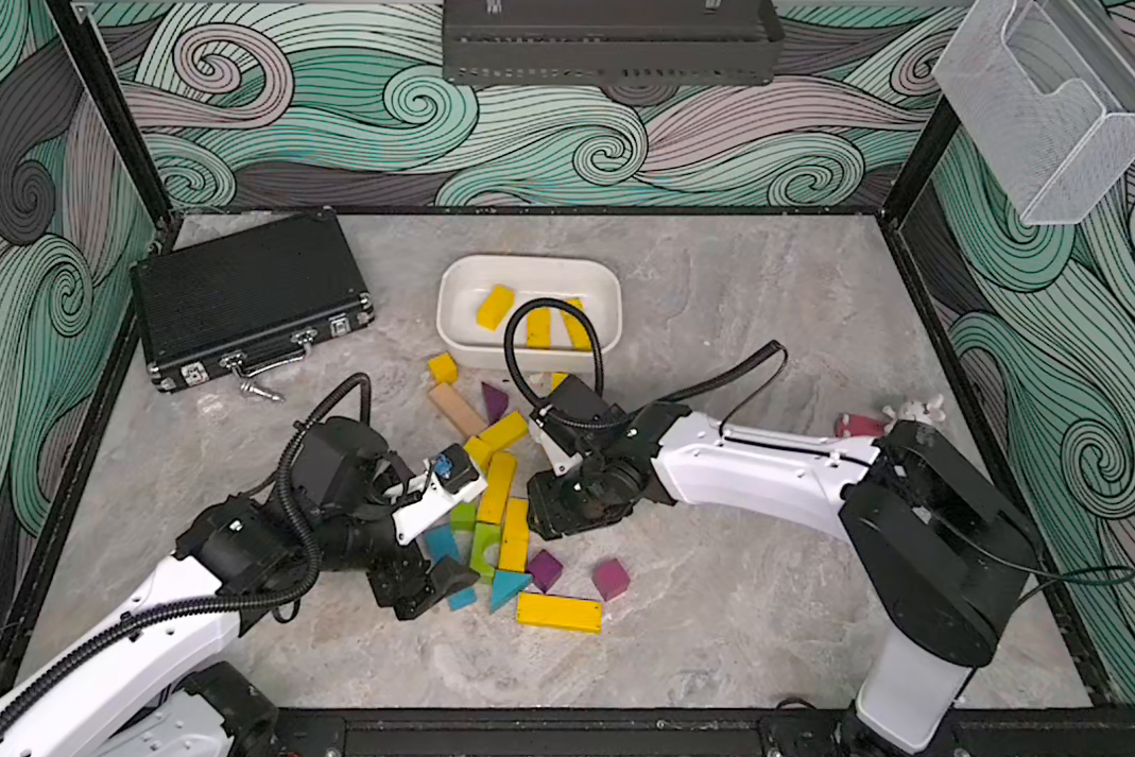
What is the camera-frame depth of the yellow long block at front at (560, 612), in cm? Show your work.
Physical size ≈ 9.5 cm
Edges: (516, 609), (604, 616)
Size in the image = √((604 − 516)² + (616 − 609)²) = 88 px
Focal length ≈ 770 px
Depth = focal length × physical size ÷ size in the image = 770 × 9.5 ÷ 88 = 83.1 cm
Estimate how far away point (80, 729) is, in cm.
44.6
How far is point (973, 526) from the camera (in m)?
0.495
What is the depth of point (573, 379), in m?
0.739
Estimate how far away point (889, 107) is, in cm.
113.7
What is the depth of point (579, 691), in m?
0.793
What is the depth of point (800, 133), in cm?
117.2
